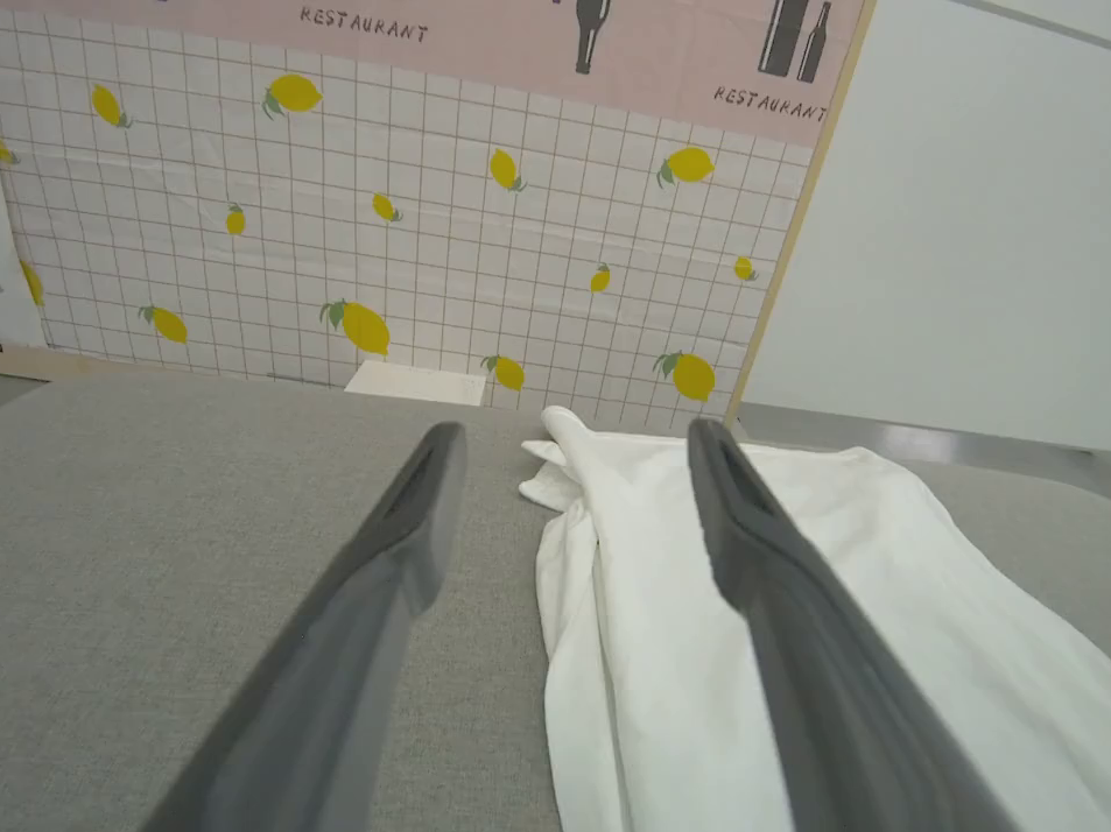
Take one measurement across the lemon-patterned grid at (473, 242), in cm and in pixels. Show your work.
Real span ≈ 124.5 cm
Opposite edges: (4, 174), (764, 285)
Span in pixels = √((764 − 4)² + (285 − 174)²) = 768 px
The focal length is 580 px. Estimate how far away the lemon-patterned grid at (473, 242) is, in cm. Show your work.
Distance from the camera = focal length × real span ÷ span in pixels = 580 × 124.5 ÷ 768 = 94.0 cm
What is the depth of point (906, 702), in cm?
6.5
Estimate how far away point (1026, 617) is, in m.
0.371
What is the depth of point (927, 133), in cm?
102.2
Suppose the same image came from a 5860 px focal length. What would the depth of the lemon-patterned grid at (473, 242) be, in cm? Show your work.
Distance from the camera = focal length × real span ÷ span in pixels = 5860 × 124.5 ÷ 768 = 950.0 cm
